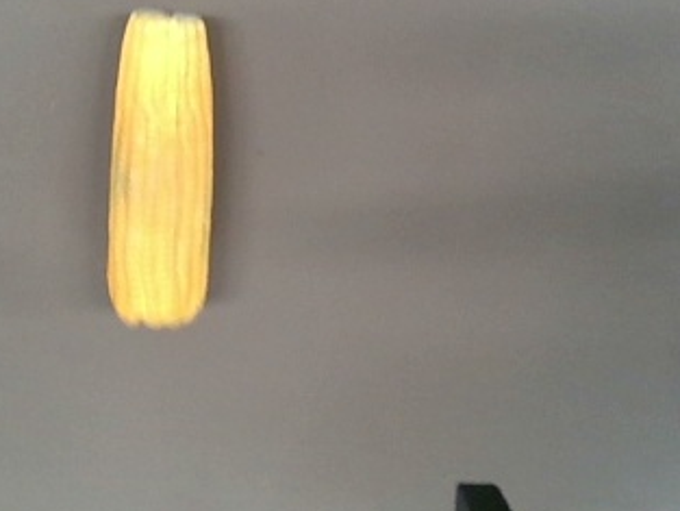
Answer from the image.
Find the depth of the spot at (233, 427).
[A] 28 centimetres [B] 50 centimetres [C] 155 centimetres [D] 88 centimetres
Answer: B
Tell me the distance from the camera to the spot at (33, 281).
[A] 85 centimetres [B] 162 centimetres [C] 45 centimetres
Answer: C
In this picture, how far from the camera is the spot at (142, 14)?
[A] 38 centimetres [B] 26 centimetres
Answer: A
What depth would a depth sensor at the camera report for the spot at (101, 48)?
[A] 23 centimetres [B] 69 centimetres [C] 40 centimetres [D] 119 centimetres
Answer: C
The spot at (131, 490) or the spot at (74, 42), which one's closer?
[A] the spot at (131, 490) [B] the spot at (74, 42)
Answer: B
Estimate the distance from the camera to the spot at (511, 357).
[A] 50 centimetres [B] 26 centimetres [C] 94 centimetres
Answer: A
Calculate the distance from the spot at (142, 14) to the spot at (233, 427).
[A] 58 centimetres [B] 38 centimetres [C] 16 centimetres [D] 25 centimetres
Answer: D
